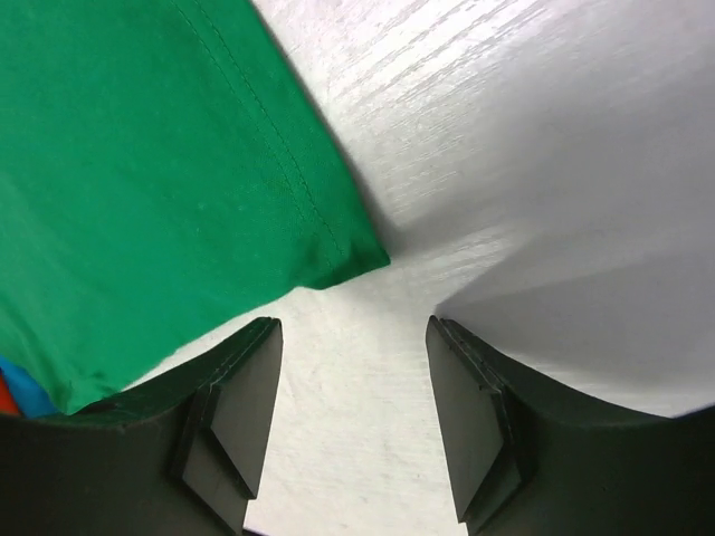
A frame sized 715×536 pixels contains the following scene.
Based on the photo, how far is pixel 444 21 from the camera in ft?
0.326

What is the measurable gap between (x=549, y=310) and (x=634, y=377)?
0.097 ft

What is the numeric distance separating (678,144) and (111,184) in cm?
21.6

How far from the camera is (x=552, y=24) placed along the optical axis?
0.294 ft

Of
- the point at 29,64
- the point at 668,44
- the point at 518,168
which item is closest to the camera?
the point at 668,44

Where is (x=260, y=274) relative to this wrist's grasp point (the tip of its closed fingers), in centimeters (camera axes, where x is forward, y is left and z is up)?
(3.6, 3.7, 1.6)

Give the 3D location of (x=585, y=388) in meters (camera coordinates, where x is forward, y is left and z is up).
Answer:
(0.133, -0.070, -0.037)

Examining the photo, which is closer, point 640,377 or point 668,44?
point 668,44

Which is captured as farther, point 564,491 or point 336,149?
point 336,149

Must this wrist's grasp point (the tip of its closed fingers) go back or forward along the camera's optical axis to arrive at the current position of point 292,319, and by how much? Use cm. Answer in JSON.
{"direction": "forward", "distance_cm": 4.6}

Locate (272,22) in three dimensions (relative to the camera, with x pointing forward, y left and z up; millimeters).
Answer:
(122, 23, 68)

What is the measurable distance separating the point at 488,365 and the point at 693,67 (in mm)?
70

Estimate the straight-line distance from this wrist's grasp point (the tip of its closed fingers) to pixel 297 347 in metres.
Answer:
0.063

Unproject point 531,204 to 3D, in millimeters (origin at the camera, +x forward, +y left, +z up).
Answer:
(112, -45, 16)

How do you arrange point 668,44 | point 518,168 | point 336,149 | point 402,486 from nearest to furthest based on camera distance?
point 668,44 → point 518,168 → point 336,149 → point 402,486

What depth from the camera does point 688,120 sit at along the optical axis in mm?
86

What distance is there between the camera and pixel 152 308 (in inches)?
10.01

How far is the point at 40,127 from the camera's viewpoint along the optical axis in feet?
0.688

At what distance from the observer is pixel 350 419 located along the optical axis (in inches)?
8.45

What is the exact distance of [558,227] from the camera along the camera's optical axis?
0.365 feet

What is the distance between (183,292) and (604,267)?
19.2cm

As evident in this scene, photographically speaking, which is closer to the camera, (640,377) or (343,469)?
(640,377)

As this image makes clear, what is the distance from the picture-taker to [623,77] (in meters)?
0.088

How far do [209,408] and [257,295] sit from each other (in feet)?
0.373

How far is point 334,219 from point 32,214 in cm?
21.9

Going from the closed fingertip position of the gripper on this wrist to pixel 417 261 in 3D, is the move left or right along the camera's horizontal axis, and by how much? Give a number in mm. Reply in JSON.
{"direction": "right", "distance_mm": 23}

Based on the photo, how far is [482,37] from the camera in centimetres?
9.7
